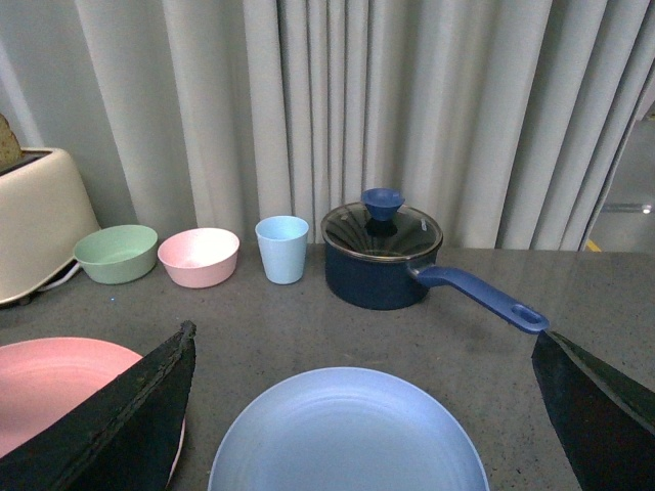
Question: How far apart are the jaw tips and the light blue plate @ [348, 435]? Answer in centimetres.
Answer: Approximately 32.2 centimetres.

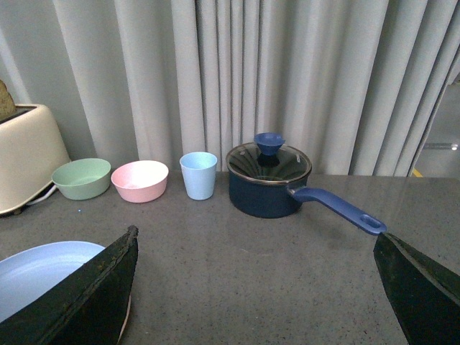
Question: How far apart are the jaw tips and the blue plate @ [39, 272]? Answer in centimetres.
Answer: Approximately 43.9 centimetres.

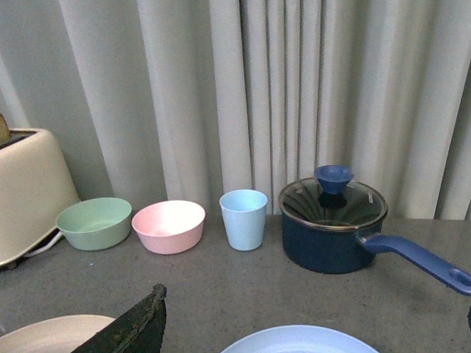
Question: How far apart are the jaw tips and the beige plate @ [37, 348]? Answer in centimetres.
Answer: Approximately 43.7 centimetres.

